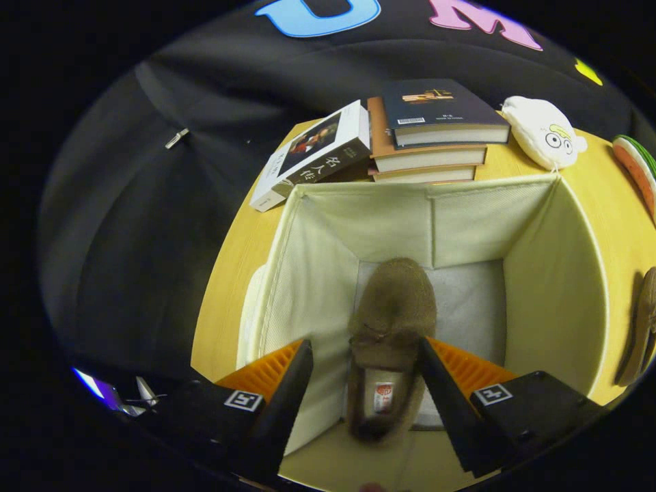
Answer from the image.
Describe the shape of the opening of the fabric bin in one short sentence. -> The opening of the bin is roughly rectangular.
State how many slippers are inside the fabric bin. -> One slipper
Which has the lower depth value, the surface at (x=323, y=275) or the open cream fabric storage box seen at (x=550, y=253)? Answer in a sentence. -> Comparing the surface at (x=323, y=275) with the open cream fabric storage box seen at (x=550, y=253), the nearer to the camera is the open cream fabric storage box seen at (x=550, y=253).
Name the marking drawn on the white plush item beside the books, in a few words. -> A cartoon face
